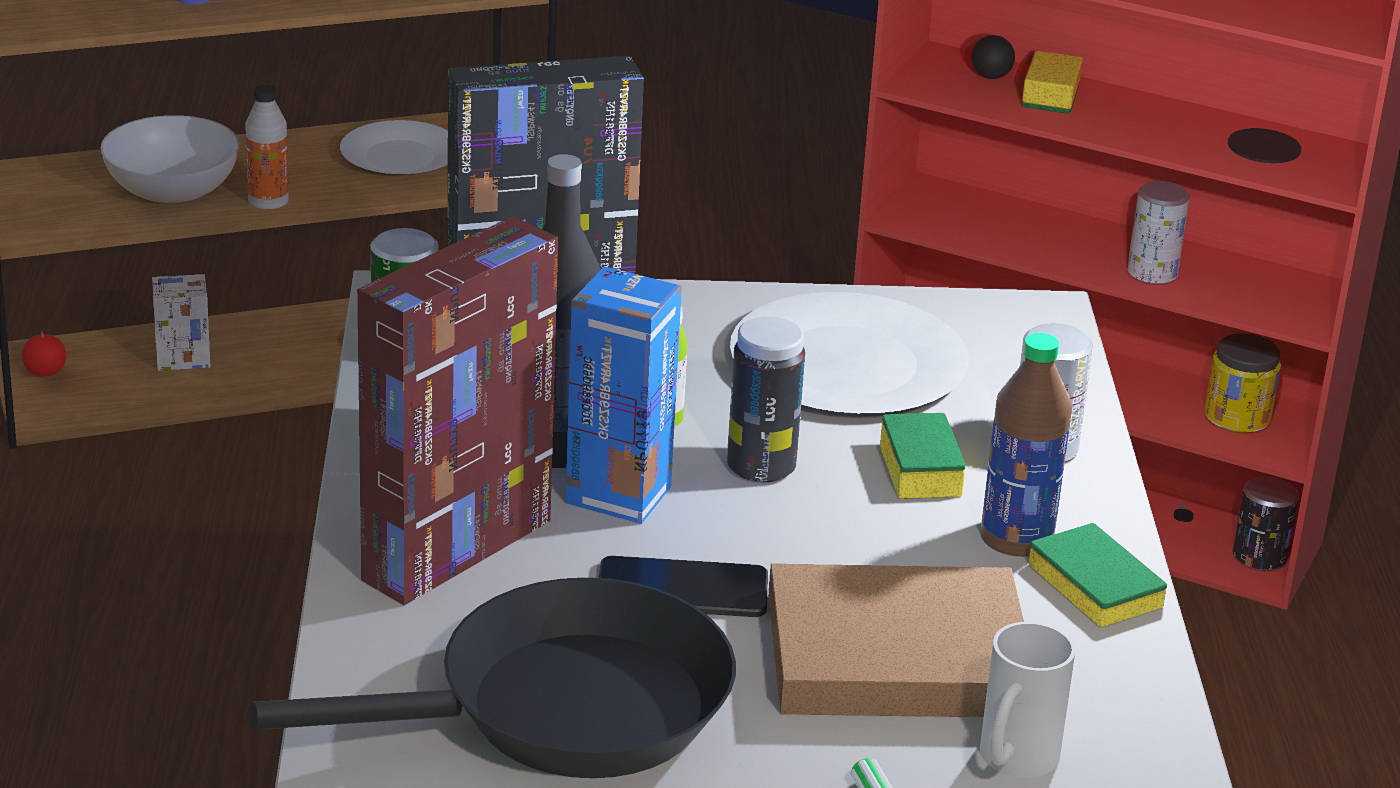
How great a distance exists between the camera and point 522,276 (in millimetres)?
2446

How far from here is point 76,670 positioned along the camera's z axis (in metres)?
3.582

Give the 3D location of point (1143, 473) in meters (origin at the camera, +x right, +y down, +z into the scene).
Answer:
(0.624, 0.112, 4.045)

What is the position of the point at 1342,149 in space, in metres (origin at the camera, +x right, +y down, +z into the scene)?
(0.816, -0.311, 3.654)

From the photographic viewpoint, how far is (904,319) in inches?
115.90

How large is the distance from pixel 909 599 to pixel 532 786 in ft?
1.276

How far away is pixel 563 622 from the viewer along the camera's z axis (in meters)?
2.461

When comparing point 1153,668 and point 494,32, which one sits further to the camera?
point 494,32

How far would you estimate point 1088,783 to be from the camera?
2.332 m

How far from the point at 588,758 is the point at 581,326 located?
17.32 inches

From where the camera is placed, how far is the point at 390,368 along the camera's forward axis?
238.0 centimetres

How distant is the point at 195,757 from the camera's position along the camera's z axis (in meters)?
3.448

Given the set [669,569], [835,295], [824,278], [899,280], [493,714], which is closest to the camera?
[493,714]

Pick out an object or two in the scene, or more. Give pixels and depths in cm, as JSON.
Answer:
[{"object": "pan", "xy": [562, 678], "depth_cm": 241.0}, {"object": "box", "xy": [887, 637], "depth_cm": 242.9}]

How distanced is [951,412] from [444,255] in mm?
619

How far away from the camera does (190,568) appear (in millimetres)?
3781

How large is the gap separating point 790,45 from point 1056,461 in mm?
2824

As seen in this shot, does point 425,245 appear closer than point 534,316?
No
